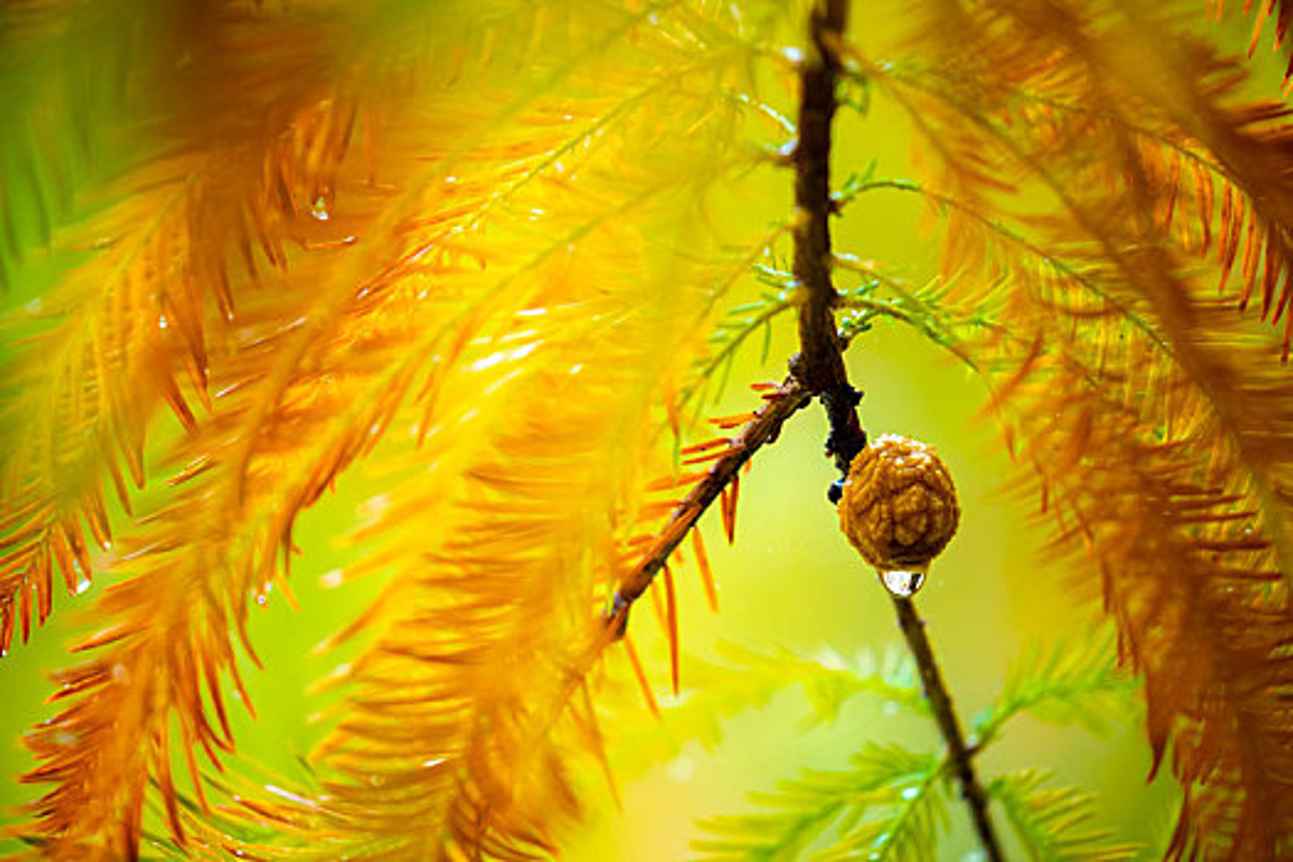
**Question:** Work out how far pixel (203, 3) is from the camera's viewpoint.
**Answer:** About 20.3 cm.

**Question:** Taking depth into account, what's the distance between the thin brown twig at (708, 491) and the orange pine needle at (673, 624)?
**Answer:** About 2.1 cm.

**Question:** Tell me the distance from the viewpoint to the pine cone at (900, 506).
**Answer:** About 23.5 cm.

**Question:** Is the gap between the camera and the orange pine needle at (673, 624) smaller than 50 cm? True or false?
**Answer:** True.

